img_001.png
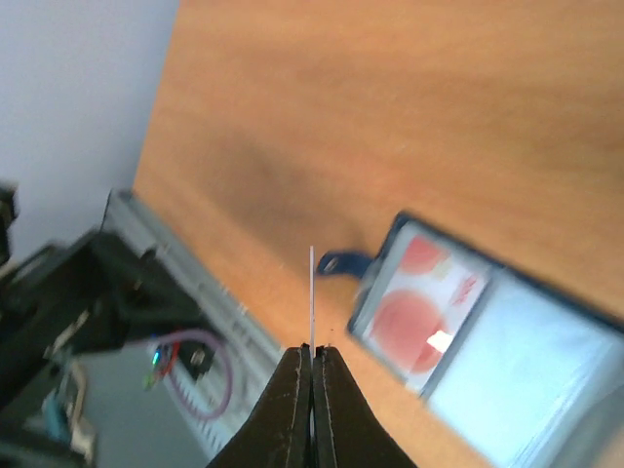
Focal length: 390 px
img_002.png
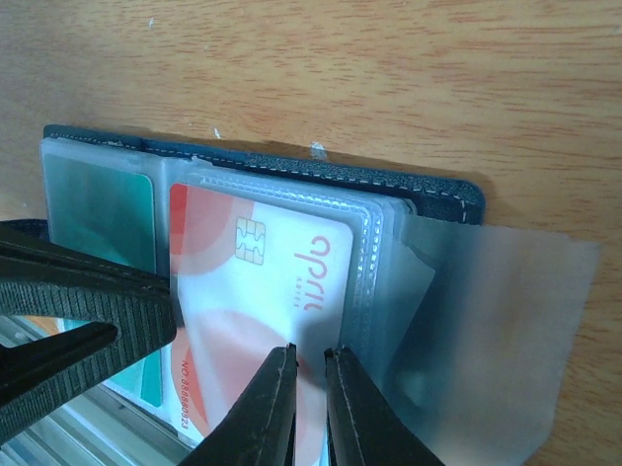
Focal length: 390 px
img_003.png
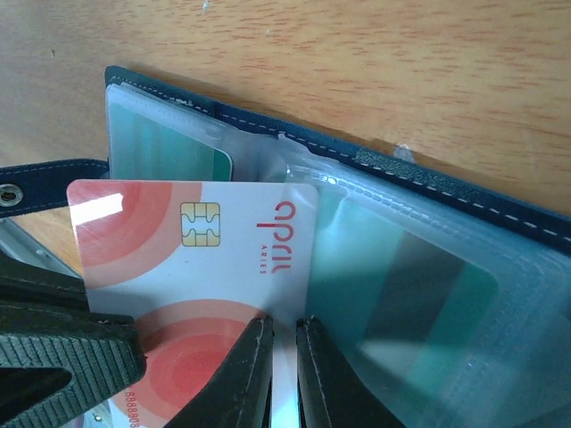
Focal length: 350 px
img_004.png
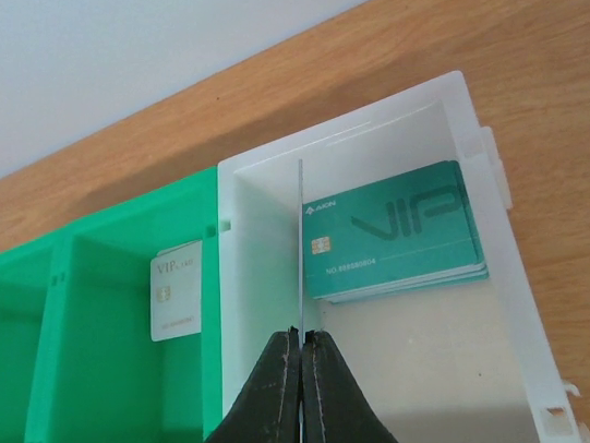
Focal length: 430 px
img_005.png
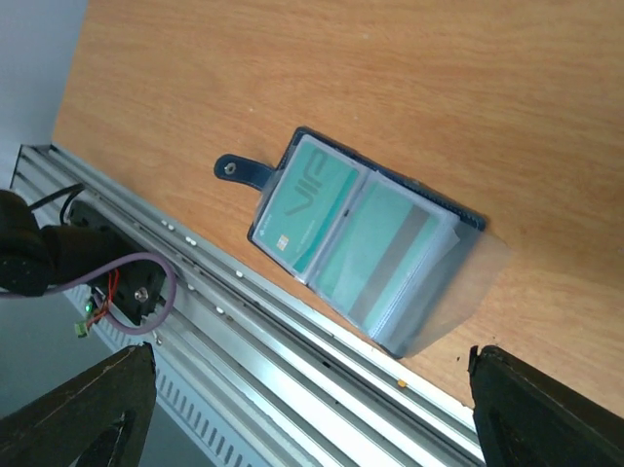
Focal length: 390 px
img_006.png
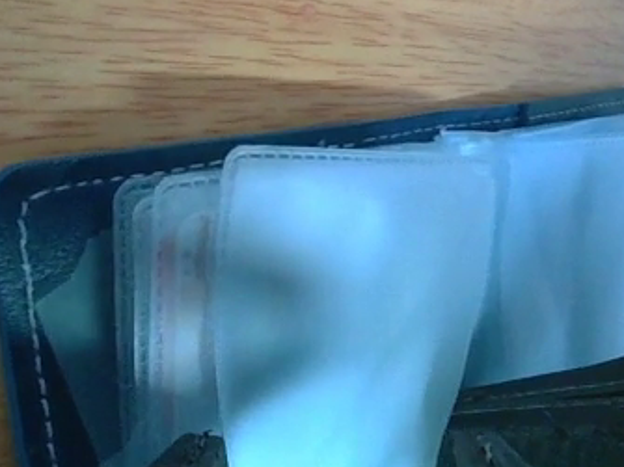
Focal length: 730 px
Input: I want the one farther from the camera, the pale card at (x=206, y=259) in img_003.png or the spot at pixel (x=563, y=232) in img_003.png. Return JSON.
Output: {"result": "pale card at (x=206, y=259) in img_003.png"}
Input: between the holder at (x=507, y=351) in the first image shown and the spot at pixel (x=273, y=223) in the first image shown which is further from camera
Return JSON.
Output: {"result": "spot at pixel (x=273, y=223) in the first image shown"}
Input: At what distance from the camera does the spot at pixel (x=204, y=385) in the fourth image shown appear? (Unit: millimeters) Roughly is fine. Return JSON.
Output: {"result_mm": 182}
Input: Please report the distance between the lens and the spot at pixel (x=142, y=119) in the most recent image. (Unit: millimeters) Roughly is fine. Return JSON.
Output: {"result_mm": 97}
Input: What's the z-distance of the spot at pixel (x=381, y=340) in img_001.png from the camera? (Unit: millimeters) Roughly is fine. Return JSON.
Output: {"result_mm": 267}
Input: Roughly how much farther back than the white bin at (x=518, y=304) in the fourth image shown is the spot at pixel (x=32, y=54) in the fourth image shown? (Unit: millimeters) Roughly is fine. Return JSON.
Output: {"result_mm": 203}
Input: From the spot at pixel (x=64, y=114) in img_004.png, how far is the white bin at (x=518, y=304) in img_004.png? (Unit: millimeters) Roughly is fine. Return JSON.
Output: {"result_mm": 422}
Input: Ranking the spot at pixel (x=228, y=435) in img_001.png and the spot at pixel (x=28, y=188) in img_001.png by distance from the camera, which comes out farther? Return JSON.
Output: {"result": "spot at pixel (x=28, y=188) in img_001.png"}
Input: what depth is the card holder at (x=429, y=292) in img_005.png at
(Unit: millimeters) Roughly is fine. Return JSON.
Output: {"result_mm": 228}
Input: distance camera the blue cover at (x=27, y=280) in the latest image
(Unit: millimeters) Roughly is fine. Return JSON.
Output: {"result_mm": 90}
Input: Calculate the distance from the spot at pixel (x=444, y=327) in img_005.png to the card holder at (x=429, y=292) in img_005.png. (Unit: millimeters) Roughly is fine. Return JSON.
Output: {"result_mm": 26}
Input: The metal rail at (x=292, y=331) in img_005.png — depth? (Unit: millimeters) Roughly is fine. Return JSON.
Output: {"result_mm": 315}
